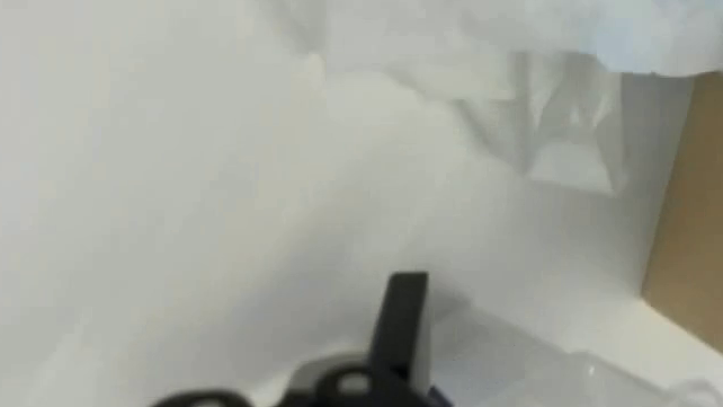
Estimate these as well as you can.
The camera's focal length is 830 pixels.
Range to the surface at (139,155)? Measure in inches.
About 10.1 in from the camera.
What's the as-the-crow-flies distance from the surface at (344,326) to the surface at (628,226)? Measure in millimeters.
Best guess: 133 mm.
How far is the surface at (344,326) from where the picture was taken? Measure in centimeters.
It's about 31.0 cm away.
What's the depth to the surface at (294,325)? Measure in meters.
I'd say 0.301 m.
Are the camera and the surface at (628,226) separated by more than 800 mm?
Nope
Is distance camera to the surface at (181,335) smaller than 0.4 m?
Yep
